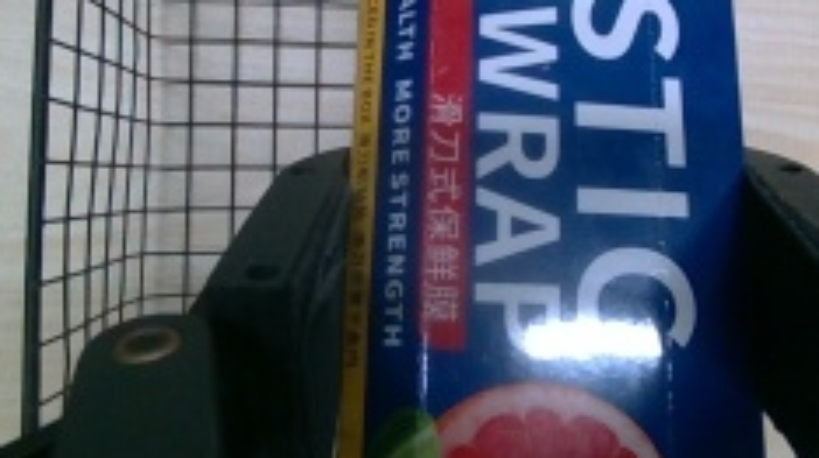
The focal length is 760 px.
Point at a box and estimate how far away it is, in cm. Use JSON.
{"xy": [551, 452], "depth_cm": 7.8}
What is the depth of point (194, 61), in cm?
23.4
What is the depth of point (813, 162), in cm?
25.9
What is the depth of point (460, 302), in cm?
8.0
